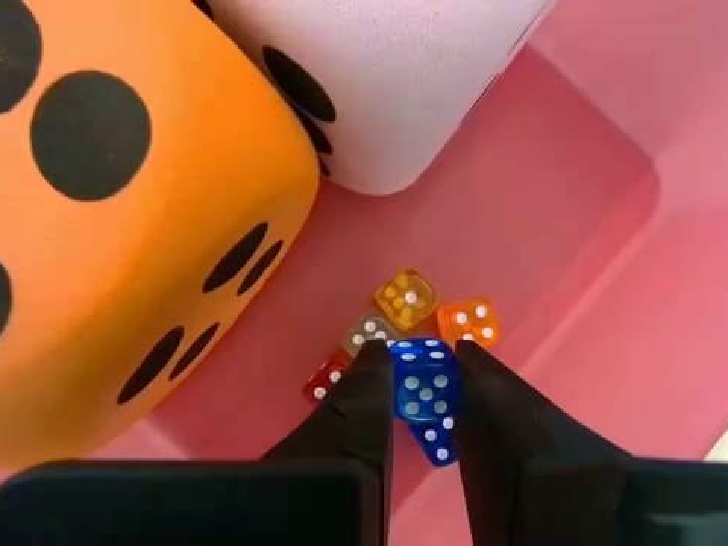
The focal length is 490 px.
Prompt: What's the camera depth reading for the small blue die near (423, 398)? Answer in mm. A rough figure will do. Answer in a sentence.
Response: The depth is 102 millimeters.

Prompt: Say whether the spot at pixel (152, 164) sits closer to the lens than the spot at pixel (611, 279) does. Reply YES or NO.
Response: YES

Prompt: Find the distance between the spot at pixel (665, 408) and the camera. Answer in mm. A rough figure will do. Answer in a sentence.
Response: I'd estimate 144 millimeters.

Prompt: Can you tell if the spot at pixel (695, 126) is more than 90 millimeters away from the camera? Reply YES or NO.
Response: YES

